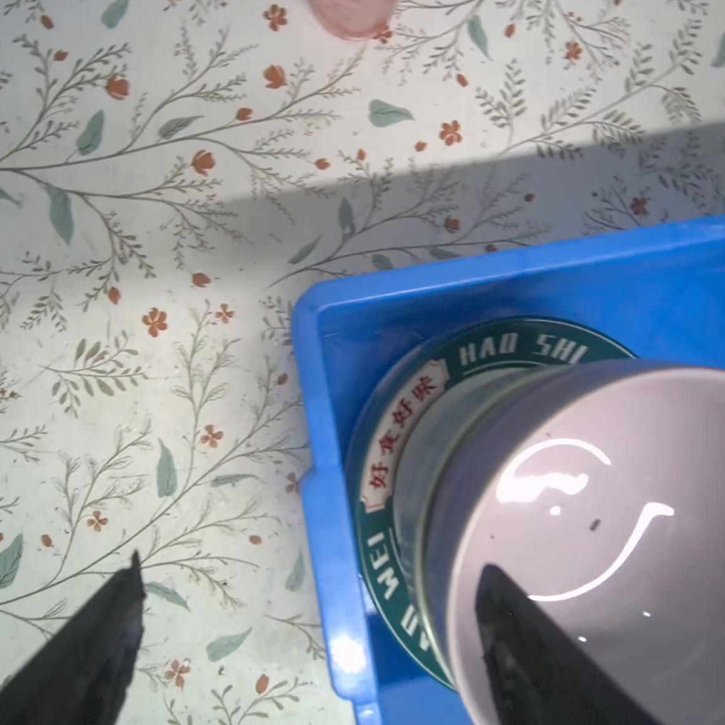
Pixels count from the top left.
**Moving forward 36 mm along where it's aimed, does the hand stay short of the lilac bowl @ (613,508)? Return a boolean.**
true

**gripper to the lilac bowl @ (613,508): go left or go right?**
right

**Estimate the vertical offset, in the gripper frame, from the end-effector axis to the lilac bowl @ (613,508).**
down by 62 mm

